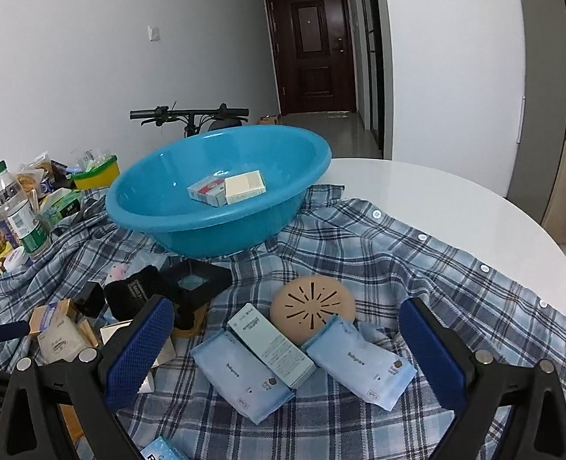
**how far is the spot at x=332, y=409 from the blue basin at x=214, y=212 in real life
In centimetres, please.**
20.1 cm

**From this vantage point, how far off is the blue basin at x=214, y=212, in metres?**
0.250 m

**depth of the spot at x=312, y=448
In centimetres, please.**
14.9 cm

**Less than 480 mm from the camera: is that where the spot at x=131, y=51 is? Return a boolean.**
false

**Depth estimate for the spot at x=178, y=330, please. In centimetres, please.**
24.3 cm

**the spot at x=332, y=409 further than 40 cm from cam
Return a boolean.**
false

